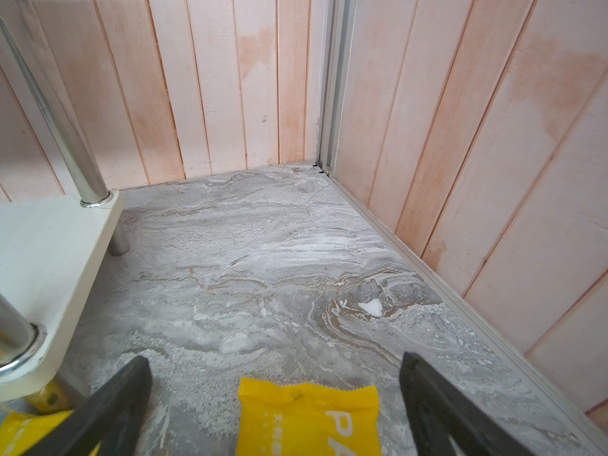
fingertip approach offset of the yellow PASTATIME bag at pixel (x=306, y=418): 3 cm
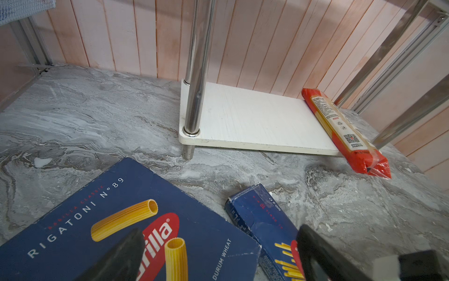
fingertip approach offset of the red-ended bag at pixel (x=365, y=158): 20 cm
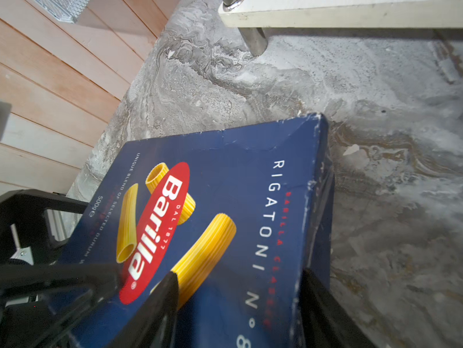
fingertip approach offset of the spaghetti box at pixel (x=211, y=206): 3 cm
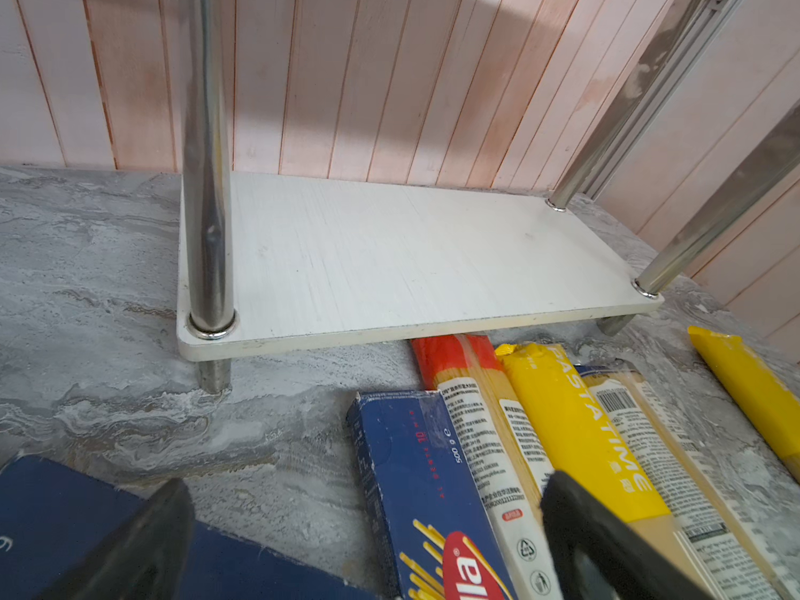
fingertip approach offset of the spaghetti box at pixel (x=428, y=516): 7 cm
